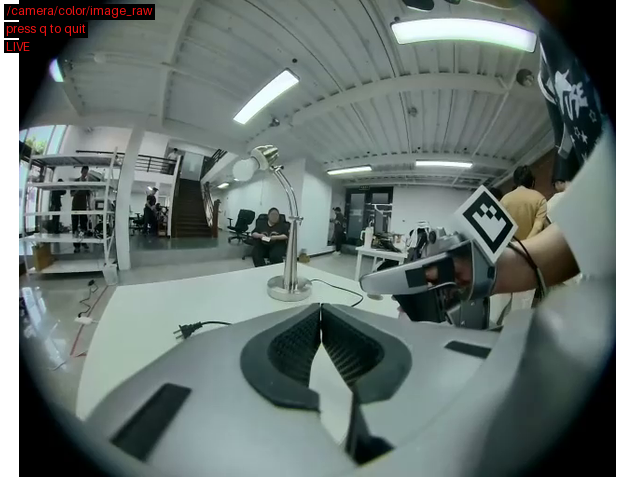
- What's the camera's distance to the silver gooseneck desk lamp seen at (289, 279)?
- 0.43 metres
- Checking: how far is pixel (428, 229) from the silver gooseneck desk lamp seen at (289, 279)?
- 1.86 metres
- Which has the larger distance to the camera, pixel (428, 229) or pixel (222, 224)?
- pixel (222, 224)
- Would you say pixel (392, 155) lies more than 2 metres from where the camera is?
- yes
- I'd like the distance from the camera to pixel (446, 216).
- 3.36 metres
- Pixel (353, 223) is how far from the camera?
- 4.93 metres
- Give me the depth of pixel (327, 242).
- 4.68 metres
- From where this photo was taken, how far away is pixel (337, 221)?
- 4.78 metres
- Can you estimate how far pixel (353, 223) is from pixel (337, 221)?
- 0.62 metres
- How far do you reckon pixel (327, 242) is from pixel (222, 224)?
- 3.88 metres
